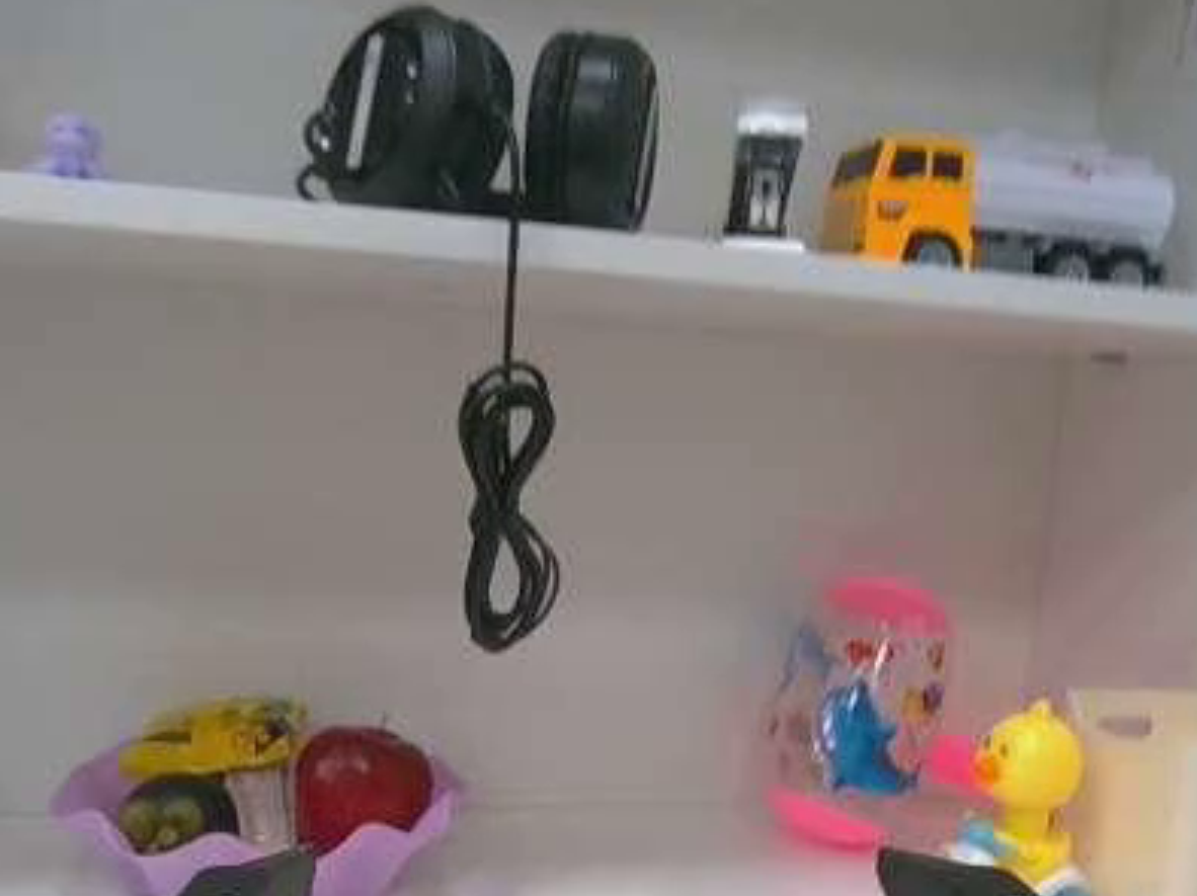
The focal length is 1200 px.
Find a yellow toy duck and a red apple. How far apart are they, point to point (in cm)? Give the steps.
Yellow toy duck: pixel (1025, 757), depth: about 64.2 cm
Red apple: pixel (356, 772), depth: about 63.6 cm
Offset in the image plane: about 35.9 cm
Depth offset = 64.2 - 63.6 = 0.6 cm
Total distance = sqrt(offset in the image plane^2 + depth offset^2) = sqrt(35.9^2 + 0.6^2) = 35.9 cm
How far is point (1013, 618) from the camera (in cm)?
86.5
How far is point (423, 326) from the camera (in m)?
0.74
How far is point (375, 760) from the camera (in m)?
0.64
